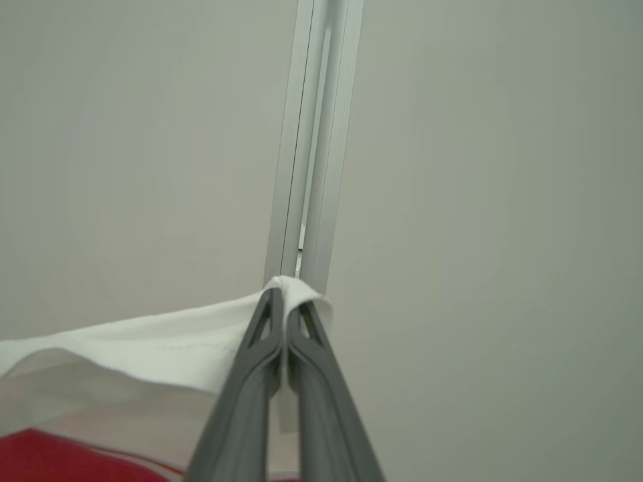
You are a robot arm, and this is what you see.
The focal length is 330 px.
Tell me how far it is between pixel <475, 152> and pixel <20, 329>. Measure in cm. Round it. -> 60 cm.
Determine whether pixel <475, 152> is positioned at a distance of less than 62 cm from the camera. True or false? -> True.
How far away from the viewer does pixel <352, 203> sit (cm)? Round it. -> 39 cm.
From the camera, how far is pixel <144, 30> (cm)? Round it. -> 41 cm.
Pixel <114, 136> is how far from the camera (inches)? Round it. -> 16 in.
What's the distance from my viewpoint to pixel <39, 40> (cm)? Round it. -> 41 cm.
